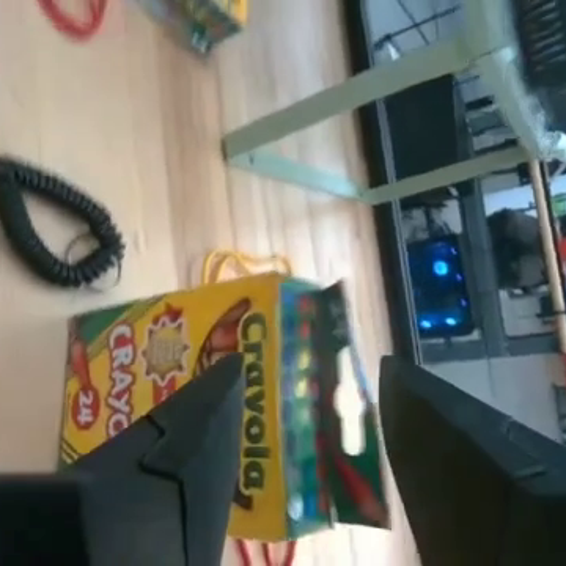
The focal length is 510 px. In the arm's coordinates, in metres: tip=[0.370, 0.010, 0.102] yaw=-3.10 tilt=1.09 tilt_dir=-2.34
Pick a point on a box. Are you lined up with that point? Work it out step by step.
Box: at (299, 412)
Spot straight below the gripper: (24, 398)
Gap right in the image ≈ 0.028 m
Gap up in the image ≈ -0.006 m
Image right, in the arm's axes = (cos(yaw), sin(yaw)) = (cos(-3.10), sin(-3.10)) = (-0.999, -0.042)
Image up, in the arm's axes = (-sin(yaw), cos(yaw)) = (0.042, -0.999)
Move = gap right × image right + gap up × image up = 0.028 × (-0.999, -0.042) + (-0.006) × (0.042, -0.999) = (-0.028, 0.005) m
Goal = tip + move = (0.370, 0.010) + (-0.028, 0.005) = (0.342, 0.015) m
Length of the move = √((-0.028)² + 0.005²) = 0.028 m
Lined up (within 0.02 m)? 0.028 ≥ 0.02, so no
